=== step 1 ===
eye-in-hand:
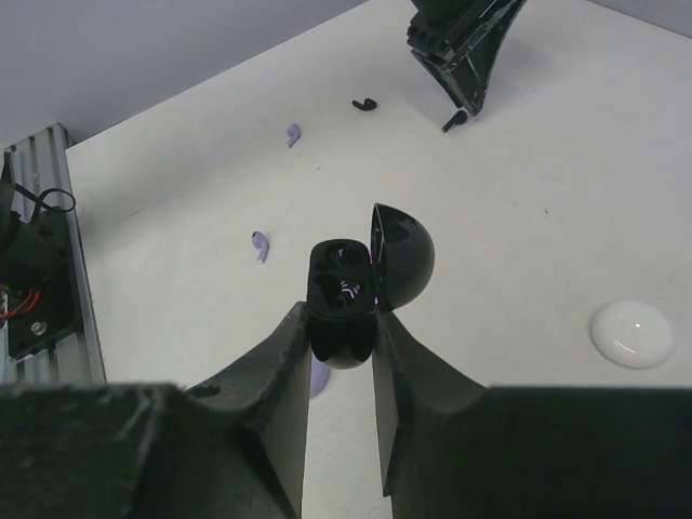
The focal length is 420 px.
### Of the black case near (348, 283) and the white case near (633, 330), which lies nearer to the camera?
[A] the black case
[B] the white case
A

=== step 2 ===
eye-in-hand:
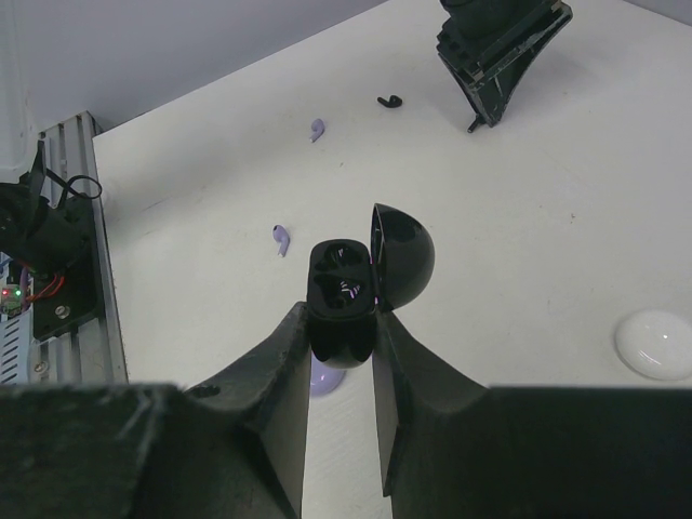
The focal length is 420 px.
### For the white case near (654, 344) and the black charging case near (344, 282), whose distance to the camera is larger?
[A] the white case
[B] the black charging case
A

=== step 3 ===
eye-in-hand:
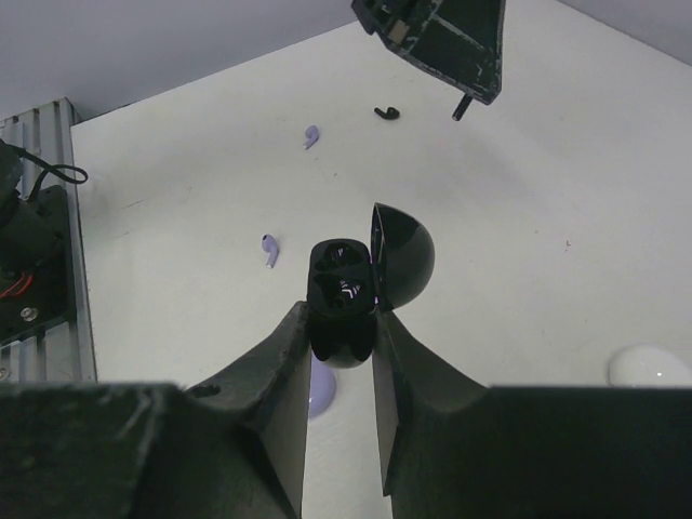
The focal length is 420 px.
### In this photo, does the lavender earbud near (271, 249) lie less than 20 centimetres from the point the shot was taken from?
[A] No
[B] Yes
A

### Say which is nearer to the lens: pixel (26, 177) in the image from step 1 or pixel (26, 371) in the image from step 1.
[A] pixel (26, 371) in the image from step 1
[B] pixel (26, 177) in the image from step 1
A

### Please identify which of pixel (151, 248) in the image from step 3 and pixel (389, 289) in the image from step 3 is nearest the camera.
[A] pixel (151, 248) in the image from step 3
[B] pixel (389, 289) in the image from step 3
B

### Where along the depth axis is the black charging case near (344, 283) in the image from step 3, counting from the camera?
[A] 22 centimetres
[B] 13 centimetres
B

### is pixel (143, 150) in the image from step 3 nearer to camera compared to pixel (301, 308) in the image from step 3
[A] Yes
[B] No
B

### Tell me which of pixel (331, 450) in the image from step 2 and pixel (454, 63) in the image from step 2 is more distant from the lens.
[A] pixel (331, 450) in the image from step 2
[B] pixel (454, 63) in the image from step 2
B

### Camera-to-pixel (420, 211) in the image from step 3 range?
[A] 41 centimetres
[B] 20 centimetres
A

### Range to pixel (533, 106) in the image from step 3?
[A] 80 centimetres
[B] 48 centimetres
B

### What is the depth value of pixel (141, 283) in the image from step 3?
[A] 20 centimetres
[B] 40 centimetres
B

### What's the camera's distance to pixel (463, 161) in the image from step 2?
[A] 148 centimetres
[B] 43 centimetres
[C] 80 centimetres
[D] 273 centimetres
B

